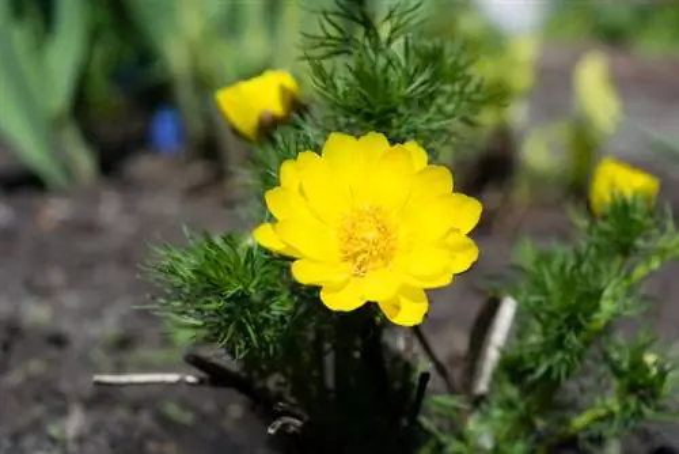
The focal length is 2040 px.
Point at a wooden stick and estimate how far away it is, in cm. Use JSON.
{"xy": [147, 379], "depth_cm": 60.1}
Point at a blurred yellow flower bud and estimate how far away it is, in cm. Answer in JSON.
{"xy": [258, 102], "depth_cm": 58.5}
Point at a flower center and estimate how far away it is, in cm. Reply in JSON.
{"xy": [367, 239], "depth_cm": 53.2}
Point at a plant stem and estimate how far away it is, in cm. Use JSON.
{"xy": [435, 360], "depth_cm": 59.9}
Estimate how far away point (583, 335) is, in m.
0.595
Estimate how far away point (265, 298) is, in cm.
55.4
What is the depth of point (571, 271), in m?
0.599
